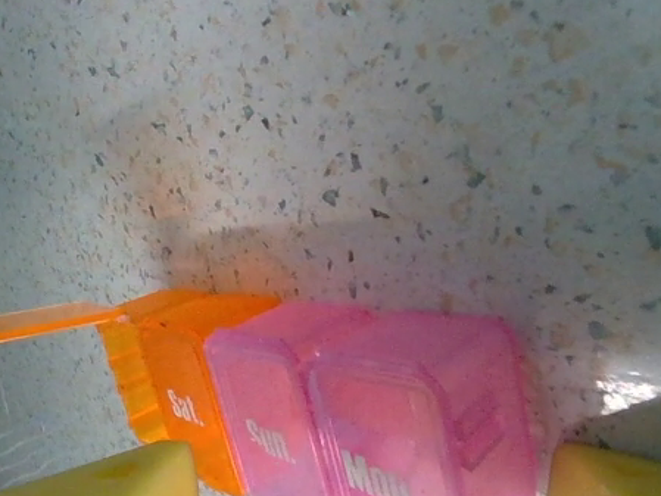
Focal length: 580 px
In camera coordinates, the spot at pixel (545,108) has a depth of 75 mm.
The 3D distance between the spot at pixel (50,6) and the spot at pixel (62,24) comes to 8 mm.
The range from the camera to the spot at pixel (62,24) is 168 mm.
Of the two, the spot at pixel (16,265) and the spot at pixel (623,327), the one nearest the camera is the spot at pixel (623,327).
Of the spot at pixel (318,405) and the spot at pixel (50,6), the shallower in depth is the spot at pixel (318,405).
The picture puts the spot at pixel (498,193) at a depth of 83 mm.
